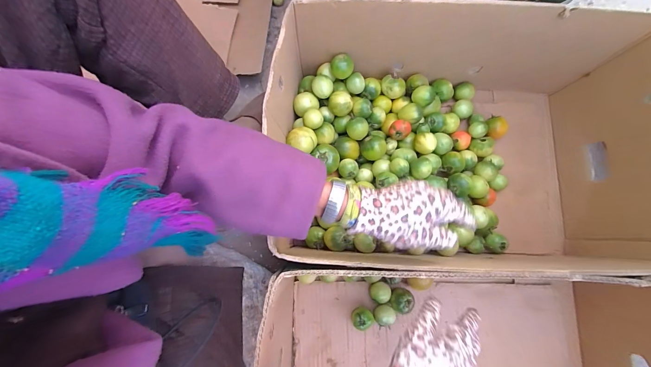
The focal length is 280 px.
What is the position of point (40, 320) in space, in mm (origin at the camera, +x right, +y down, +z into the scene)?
(-203, 98, 199)

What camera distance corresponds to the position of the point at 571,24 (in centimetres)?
40.9

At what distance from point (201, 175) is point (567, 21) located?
537mm

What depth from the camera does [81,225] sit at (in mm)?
131

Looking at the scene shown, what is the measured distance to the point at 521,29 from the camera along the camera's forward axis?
0.43m

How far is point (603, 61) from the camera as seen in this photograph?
47.2cm

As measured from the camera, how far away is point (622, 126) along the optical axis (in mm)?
468

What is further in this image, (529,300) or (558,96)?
(558,96)

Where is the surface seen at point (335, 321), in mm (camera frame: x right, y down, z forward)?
(18, 243, 493)

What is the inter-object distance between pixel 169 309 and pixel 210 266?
74mm

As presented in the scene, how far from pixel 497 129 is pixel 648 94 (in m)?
0.20

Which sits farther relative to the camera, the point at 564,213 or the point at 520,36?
the point at 564,213

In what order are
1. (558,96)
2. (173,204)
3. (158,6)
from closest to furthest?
(173,204), (158,6), (558,96)

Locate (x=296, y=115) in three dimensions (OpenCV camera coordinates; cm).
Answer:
(-5.2, -12.0, 49.9)

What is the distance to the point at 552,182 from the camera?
21.34 inches

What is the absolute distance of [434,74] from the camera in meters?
0.54

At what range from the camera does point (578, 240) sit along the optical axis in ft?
1.61

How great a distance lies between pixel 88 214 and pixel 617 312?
698 millimetres

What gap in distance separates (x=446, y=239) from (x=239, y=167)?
0.24 meters

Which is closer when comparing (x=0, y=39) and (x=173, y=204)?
(x=173, y=204)

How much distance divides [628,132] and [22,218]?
2.353ft

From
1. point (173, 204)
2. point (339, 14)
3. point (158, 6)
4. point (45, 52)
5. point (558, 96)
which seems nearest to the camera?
point (173, 204)

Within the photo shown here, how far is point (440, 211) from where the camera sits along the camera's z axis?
292 mm
